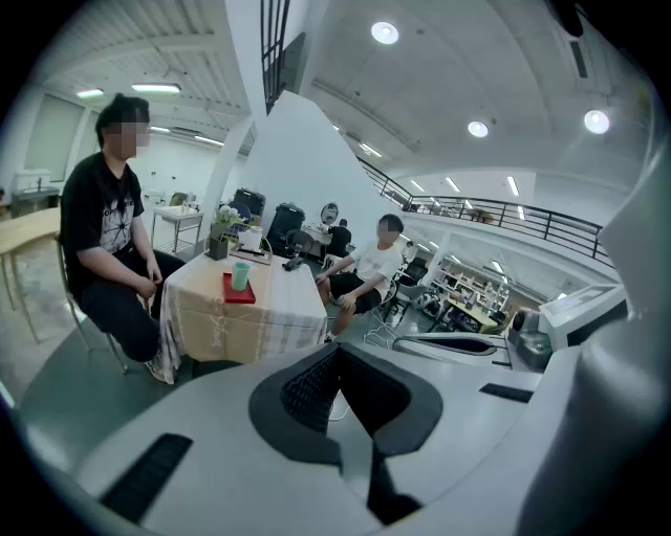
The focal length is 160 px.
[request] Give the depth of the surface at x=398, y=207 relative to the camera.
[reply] 5.43 m
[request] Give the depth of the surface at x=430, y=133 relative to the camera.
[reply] 3.24 m
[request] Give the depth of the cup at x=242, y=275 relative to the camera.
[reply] 0.51 m
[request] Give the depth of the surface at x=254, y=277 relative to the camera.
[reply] 0.66 m
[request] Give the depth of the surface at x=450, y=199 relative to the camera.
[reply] 4.47 m
